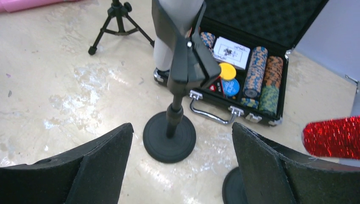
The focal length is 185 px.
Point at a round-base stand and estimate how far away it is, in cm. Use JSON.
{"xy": [170, 136], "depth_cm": 36.0}
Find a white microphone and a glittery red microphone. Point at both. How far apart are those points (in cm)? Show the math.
White microphone: at (163, 56), depth: about 22.6 cm
Glittery red microphone: at (333, 137), depth: about 16.8 cm
Gap in the image plane: about 18.6 cm
Depth gap = 22.6 - 16.8 = 5.8 cm
Total distance = sqrt(gap in the image plane^2 + depth gap^2) = sqrt(18.6^2 + 5.8^2) = 19.5 cm
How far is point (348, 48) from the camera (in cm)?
49.7
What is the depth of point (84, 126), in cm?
37.3
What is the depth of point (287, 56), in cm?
48.2
